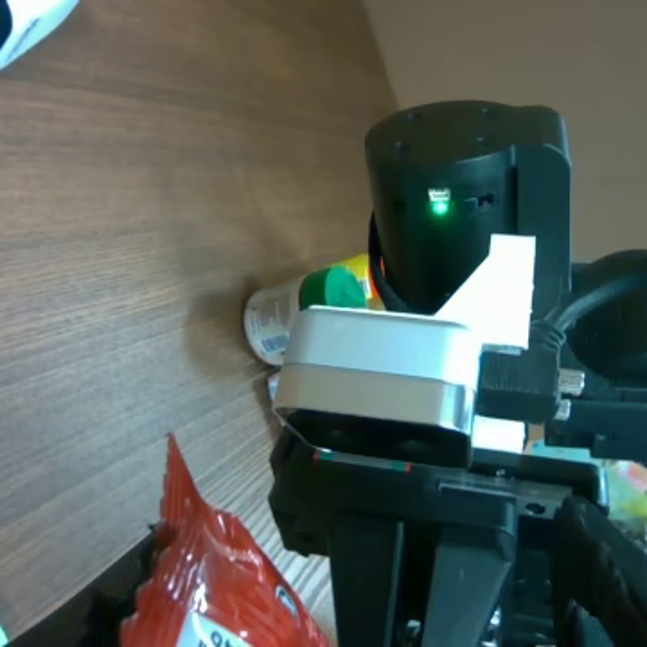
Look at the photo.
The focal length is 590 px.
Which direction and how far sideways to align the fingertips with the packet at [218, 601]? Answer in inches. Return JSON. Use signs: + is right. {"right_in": -0.9}
